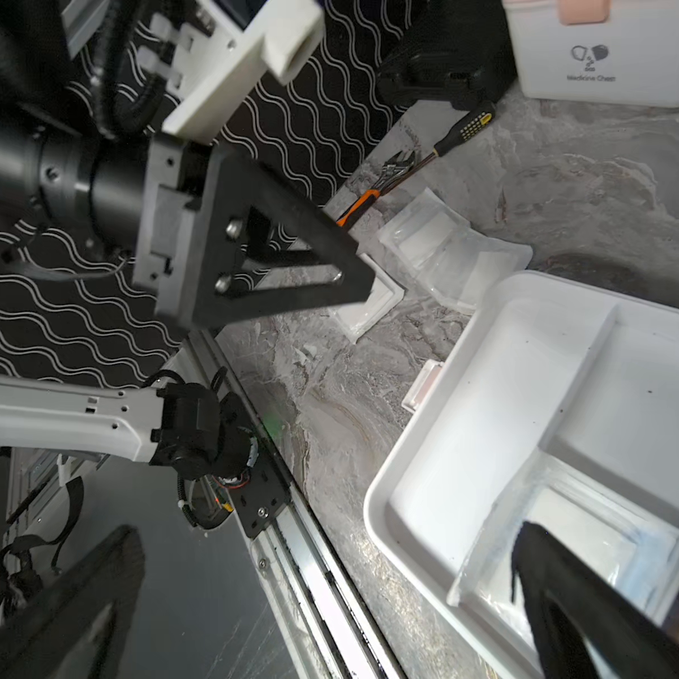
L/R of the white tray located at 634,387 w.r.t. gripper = Right
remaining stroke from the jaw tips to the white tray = 141 mm
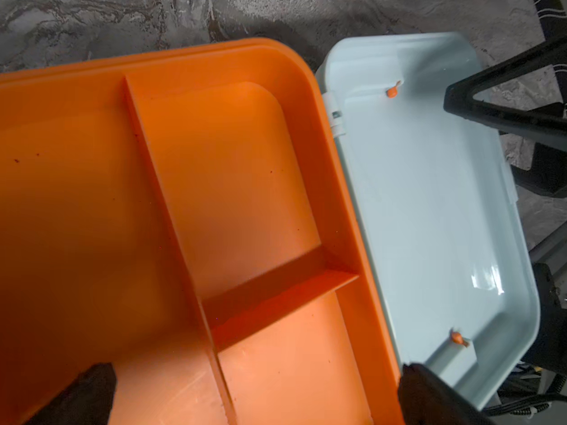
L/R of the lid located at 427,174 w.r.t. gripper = Right
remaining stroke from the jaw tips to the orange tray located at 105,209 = 51 mm
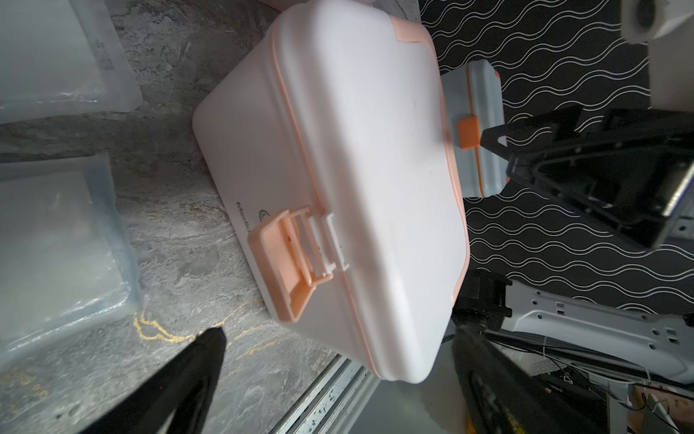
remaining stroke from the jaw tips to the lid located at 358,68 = 73 mm
